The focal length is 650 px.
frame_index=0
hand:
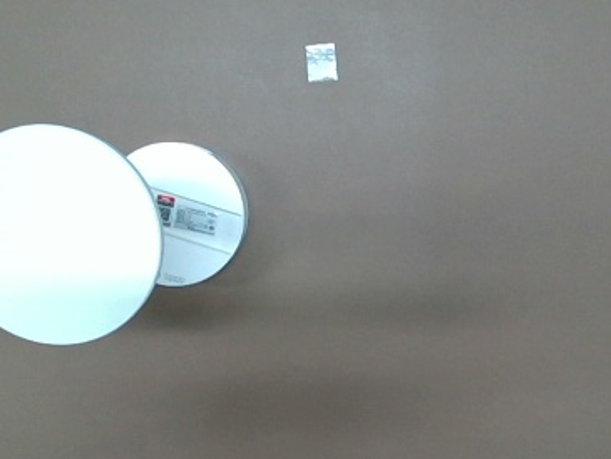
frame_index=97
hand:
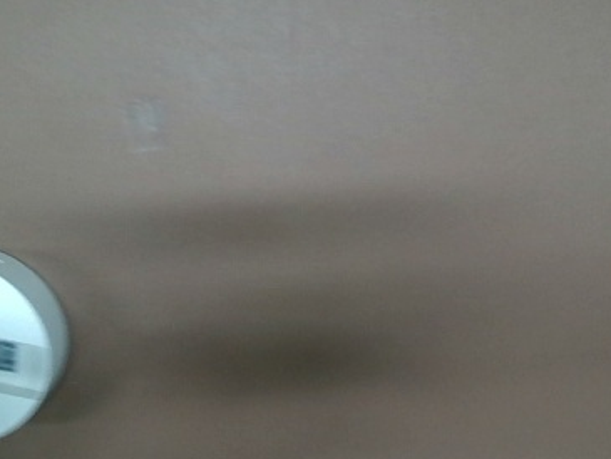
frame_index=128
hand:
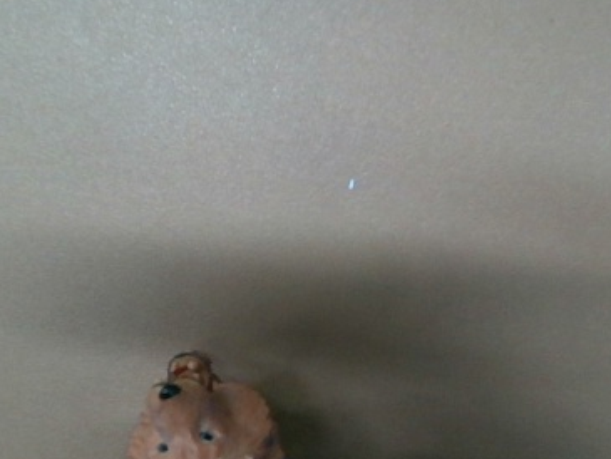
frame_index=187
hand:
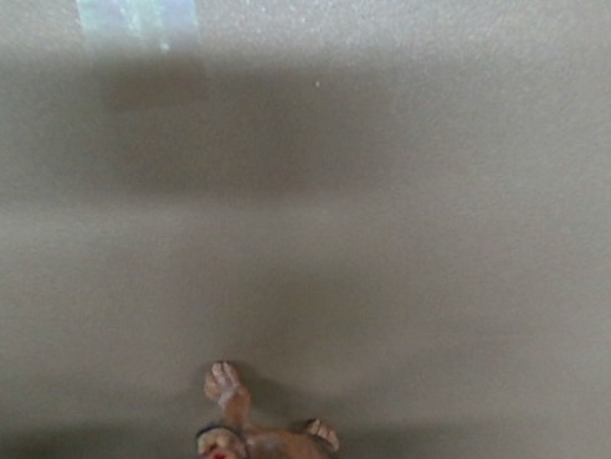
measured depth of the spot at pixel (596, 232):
158 mm.
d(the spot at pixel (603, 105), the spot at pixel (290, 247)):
79 mm.
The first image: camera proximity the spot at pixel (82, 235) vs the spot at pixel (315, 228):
The spot at pixel (82, 235).
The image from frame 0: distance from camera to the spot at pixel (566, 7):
549 mm.
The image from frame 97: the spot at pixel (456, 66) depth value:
403 mm.
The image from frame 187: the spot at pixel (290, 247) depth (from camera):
153 mm.
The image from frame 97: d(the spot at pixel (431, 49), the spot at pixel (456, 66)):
19 mm.
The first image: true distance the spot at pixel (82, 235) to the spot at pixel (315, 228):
256 mm.
